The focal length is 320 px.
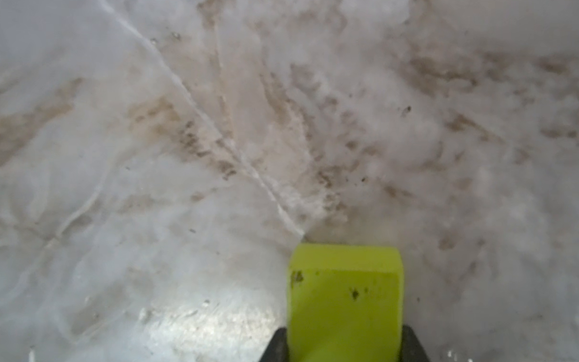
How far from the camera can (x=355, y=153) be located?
8.9 centimetres

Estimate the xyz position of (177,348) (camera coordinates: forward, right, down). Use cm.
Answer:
(11.4, -3.4, 5.0)

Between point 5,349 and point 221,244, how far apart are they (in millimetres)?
84

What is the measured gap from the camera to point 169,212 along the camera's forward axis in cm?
10.6

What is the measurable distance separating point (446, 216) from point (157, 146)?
0.09 m

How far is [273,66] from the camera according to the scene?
0.09 m

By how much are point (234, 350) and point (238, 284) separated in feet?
0.07

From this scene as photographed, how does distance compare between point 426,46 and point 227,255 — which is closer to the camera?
point 426,46

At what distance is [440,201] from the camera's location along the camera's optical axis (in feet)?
0.28

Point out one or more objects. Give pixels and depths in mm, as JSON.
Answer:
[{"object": "lime green brick", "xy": [345, 290], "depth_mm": 81}]

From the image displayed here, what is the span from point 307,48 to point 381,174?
39mm

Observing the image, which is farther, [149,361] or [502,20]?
[149,361]

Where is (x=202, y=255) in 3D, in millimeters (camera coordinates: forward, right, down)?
(106, -25, 21)

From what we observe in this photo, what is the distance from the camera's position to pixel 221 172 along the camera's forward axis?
0.327 ft

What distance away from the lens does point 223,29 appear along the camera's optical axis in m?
0.09

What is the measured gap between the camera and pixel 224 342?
110mm

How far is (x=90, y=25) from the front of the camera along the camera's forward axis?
0.330 feet
